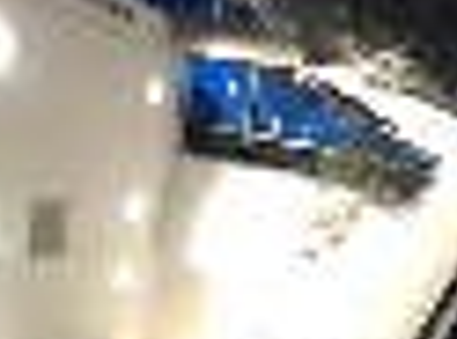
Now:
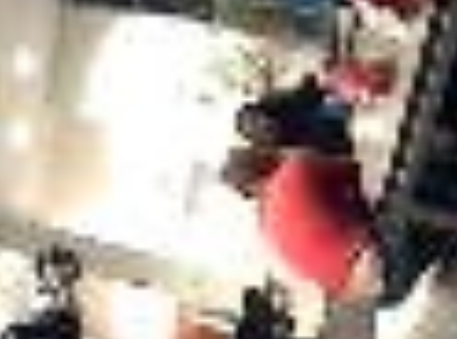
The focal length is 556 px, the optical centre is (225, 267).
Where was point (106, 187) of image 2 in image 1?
[204, 332]
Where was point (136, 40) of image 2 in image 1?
[244, 192]
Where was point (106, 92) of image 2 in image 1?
[211, 239]
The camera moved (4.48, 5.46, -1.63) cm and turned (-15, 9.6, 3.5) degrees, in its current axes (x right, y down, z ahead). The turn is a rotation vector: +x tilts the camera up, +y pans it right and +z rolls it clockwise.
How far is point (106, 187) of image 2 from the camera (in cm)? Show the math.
Same point in image 1: (204, 332)
Lens distortion: small
Corrected for the turn = (204, 332) rotated by (15, -9.6, -3.5) degrees = (108, 189)
Shift in x = 108 - 106 = 2 px, too small to triangulate
Depth by eye ≈ 653.1 cm
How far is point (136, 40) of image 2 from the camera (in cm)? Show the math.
Same point in image 1: (244, 192)
Lens distortion: too large to triangulate
Depth by eye ≈ 615.1 cm
